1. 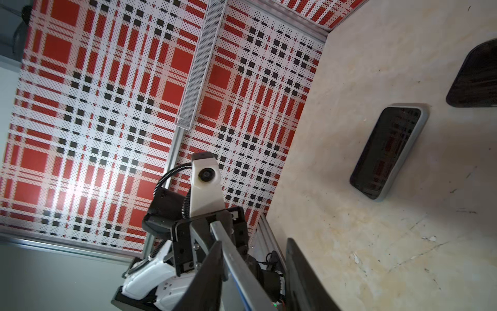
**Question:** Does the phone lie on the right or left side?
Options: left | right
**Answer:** right

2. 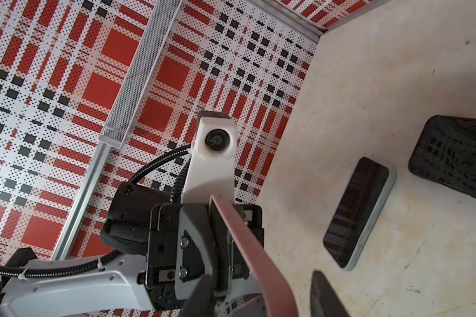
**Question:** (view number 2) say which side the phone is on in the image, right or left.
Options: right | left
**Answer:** right

